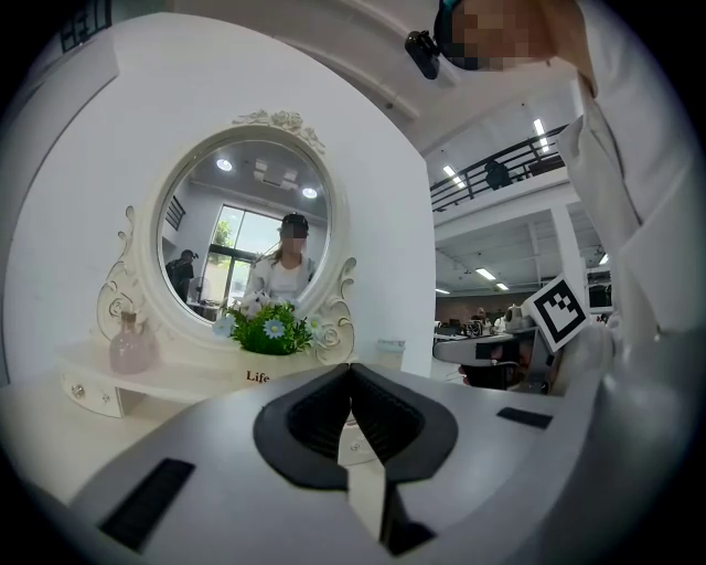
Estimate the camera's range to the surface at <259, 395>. approx. 64 millimetres
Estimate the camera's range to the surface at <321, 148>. approx. 438 millimetres
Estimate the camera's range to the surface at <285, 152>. approx. 429 millimetres
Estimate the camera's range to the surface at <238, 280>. approx. 351 millimetres
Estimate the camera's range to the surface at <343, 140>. approx. 527 millimetres
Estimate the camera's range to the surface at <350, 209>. approx. 515 millimetres
